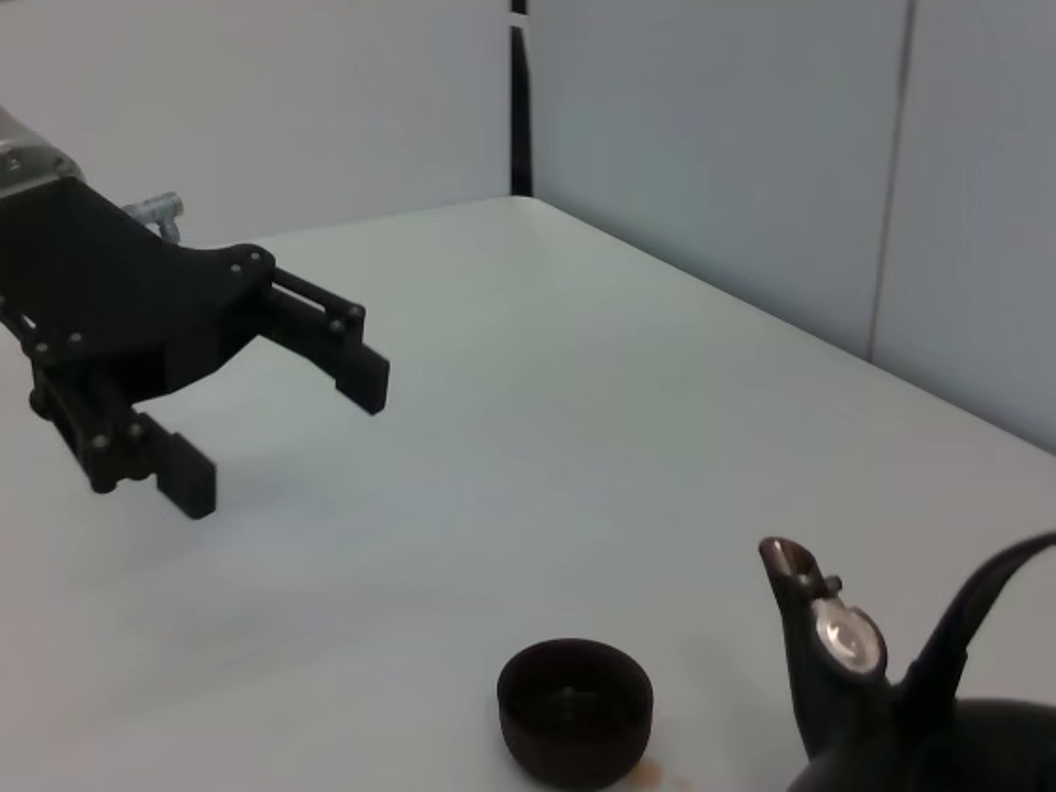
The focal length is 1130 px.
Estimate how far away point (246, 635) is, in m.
0.45
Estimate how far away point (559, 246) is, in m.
0.86
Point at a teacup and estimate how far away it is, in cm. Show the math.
Location: (576, 708)
Endpoints: (499, 715), (651, 715)
Size in the image = 651 - 499 = 152 px
Physical size ≈ 4.9 cm
Distance from the camera = focal length * physical size / size in the image = 1130 * 4.9 / 152 = 36.4 cm
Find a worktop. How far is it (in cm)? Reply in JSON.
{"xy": [421, 511], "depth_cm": 52.4}
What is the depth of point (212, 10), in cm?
79.5
